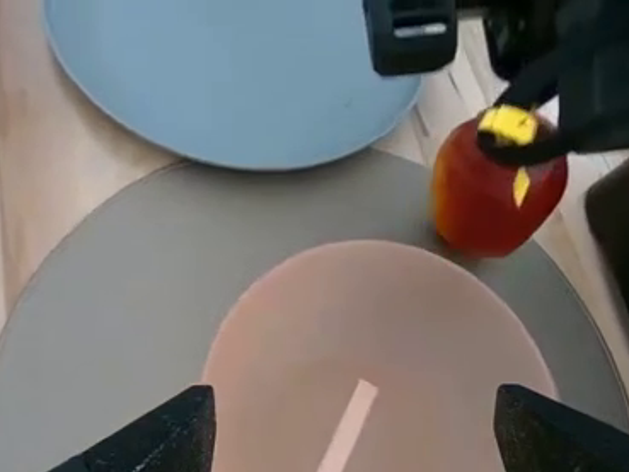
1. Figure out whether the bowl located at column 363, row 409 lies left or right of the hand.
Right
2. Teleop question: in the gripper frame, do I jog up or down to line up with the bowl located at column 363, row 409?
Down
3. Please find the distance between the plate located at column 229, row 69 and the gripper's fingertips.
0.332 m
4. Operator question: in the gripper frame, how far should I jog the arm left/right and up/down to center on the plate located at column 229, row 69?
Left 0.066 m, up 0.078 m
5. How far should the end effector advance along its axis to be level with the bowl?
0.175 m
